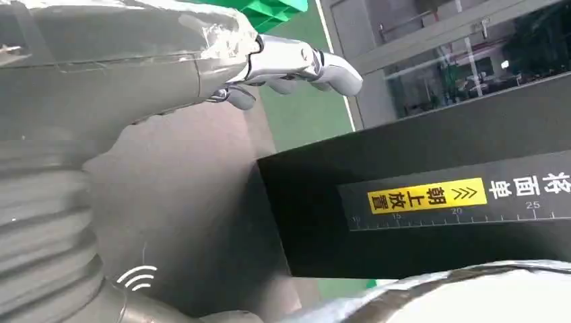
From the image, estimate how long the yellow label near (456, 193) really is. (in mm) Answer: 92 millimeters
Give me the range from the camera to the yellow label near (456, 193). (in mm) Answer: 229 millimeters
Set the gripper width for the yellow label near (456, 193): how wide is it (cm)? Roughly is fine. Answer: 2 centimeters
